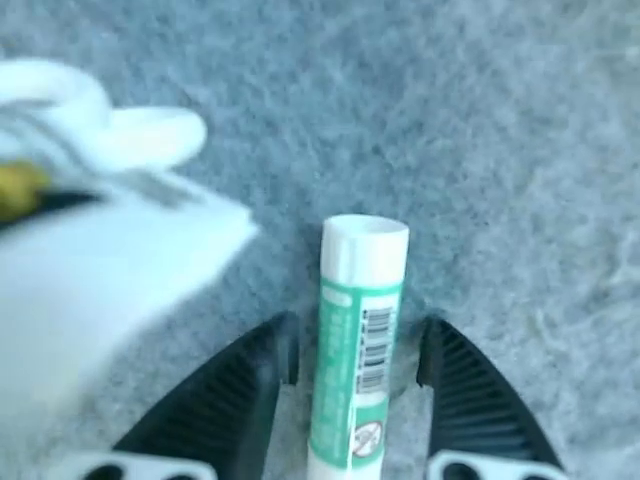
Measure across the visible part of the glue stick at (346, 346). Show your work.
Actual size ≈ 1.8 cm
Edge pixels: (318, 345), (393, 350)
Apparent size = sqrt((393 - 318)^2 + (350 - 345)^2) = 75 px
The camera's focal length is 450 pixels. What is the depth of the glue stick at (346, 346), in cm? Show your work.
Depth = focal length * actual size / apparent size = 450 * 1.8 / 75 = 10.8 cm
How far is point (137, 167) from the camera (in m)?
0.109
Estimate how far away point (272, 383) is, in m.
0.102
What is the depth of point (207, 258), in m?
0.115
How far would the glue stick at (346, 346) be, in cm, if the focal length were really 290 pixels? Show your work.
Depth = focal length * actual size / apparent size = 290 * 1.8 / 75 = 7.0 cm
